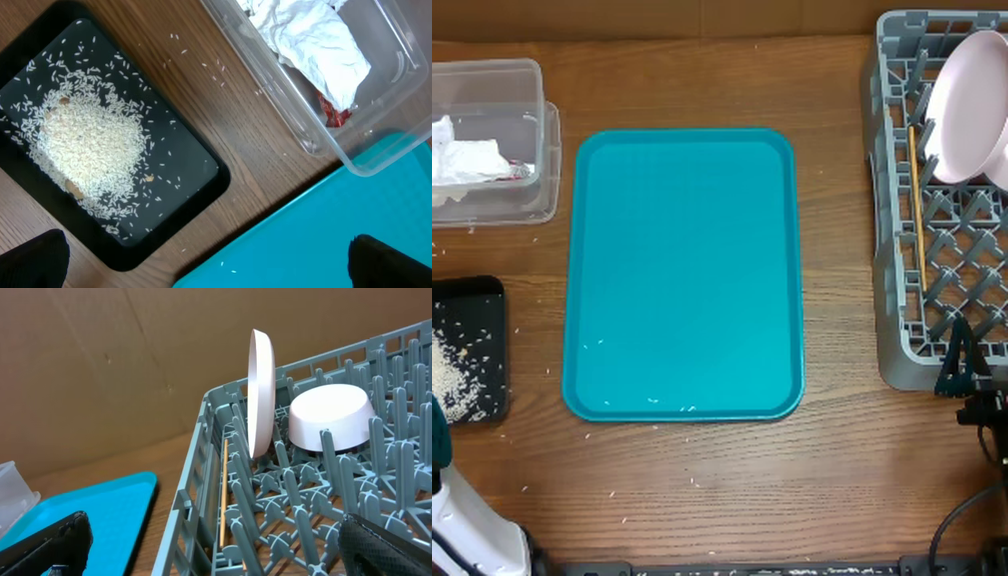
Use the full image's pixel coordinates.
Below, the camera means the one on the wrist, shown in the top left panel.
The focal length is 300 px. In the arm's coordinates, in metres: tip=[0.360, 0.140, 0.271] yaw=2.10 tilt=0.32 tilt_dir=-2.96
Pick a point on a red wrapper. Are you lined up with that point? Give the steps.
Red wrapper: at (335, 113)
Spot straight below the gripper: (185, 134)
Error right in the image ≈ 0.166 m
Error up in the image ≈ 0.030 m
Image right, in the arm's axes = (cos(yaw), sin(yaw)) = (cos(2.10), sin(2.10)) = (-0.505, 0.863)
Image up, in the arm's axes = (-sin(yaw), cos(yaw)) = (-0.863, -0.505)
Move = error right * image right + error up * image up = 0.166 * (-0.505, 0.863) + 0.030 * (-0.863, -0.505) = (-0.110, 0.128) m
Goal = tip + move = (0.360, 0.140) + (-0.110, 0.128) = (0.250, 0.268) m
Distance to move = sqrt((-0.110)^2 + 0.128^2) = 0.169 m
Lined up (within 0.02 m)? 0.169 >= 0.02, so no
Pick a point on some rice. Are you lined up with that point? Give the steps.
Rice: at (91, 141)
Spot straight below the gripper: (185, 134)
Error right in the image ≈ -0.113 m
Error up in the image ≈ -0.009 m
Image right, in the arm's axes = (cos(yaw), sin(yaw)) = (cos(2.10), sin(2.10)) = (-0.505, 0.863)
Image up, in the arm's axes = (-sin(yaw), cos(yaw)) = (-0.863, -0.505)
Move = error right * image right + error up * image up = -0.113 * (-0.505, 0.863) + (-0.009) * (-0.863, -0.505) = (0.065, -0.093) m
Goal = tip + move = (0.360, 0.140) + (0.065, -0.093) = (0.425, 0.047) m
Distance to move = sqrt(0.065^2 + (-0.093)^2) = 0.113 m
Lined up (within 0.02 m)? 0.113 >= 0.02, so no
